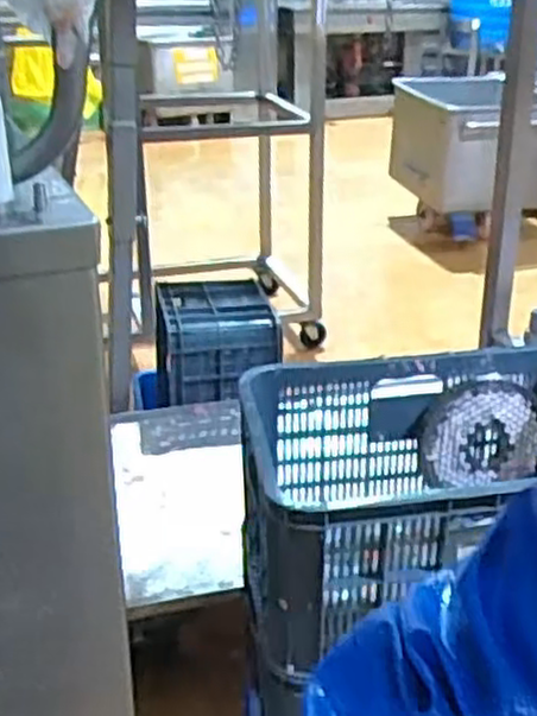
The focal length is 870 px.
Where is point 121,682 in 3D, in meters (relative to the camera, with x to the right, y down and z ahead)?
(-0.172, 0.385, 1.076)

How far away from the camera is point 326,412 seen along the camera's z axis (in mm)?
1304

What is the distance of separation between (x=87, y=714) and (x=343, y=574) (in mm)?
346

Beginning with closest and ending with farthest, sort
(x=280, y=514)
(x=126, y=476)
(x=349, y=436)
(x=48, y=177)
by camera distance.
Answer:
(x=48, y=177) < (x=280, y=514) < (x=349, y=436) < (x=126, y=476)

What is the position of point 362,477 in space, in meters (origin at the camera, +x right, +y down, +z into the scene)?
(0.145, 0.182, 1.333)

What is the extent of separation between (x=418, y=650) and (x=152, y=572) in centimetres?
123.8

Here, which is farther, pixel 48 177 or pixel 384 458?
pixel 384 458

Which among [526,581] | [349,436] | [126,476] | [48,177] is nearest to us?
[526,581]

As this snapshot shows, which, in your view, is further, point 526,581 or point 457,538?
point 457,538

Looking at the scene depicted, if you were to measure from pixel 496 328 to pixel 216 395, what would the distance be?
68.6 centimetres

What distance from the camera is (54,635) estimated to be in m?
1.046

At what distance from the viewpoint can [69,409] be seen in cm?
97.8

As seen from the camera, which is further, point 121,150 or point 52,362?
point 121,150

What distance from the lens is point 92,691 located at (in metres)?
1.066

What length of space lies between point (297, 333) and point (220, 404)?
1047 mm

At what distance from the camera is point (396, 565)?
1.017 m

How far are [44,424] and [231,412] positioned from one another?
39.51 inches

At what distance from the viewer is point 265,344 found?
196.2cm

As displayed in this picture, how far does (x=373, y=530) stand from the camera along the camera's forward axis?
0.971 m

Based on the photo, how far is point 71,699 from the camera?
105.9 centimetres

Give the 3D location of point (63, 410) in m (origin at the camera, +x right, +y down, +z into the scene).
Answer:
(-0.221, 0.056, 0.976)

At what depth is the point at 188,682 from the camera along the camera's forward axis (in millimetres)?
1654

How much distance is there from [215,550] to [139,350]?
4.500 ft
